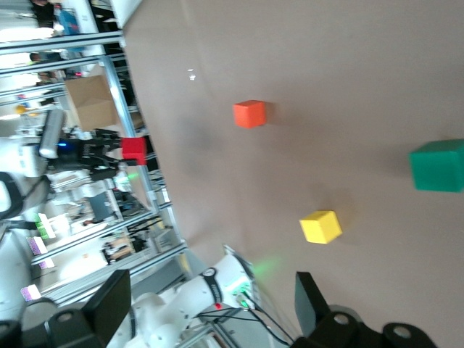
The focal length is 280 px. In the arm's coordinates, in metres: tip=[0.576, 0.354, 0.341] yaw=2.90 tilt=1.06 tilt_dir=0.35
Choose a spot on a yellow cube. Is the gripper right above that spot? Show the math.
Yellow cube: at (321, 228)
Going straight down, the gripper lands: right of the picture
Offset right in the picture ~ -0.126 m
Offset up in the picture ~ -0.250 m
Picture right, in the arm's axes = (cos(yaw), sin(yaw)) = (cos(2.90), sin(2.90)) = (-0.971, 0.239)
Picture up, in the arm's axes = (-sin(yaw), cos(yaw)) = (-0.239, -0.971)
Move = offset right * picture right + offset up * picture up = -0.126 * (-0.971, 0.239) + (-0.250) * (-0.239, -0.971) = (0.182, 0.213) m
Target = tip + move = (0.576, 0.354) + (0.182, 0.213) = (0.758, 0.567) m
Distance to move = sqrt(0.182**2 + 0.213**2) = 0.280 m
Lined up (within 0.02 m)? 0.280 >= 0.02, so no
